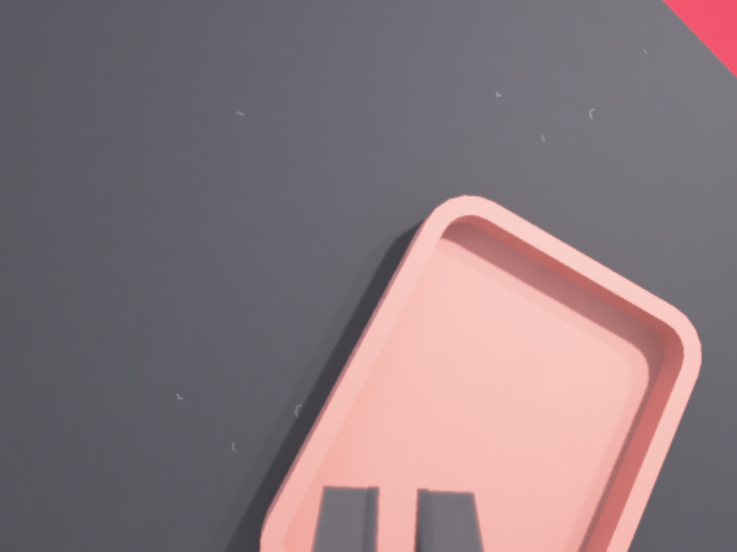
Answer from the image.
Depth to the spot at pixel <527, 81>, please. Roughly 26.5 centimetres
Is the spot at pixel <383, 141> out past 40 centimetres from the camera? No
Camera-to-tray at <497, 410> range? Roughly 23.8 centimetres
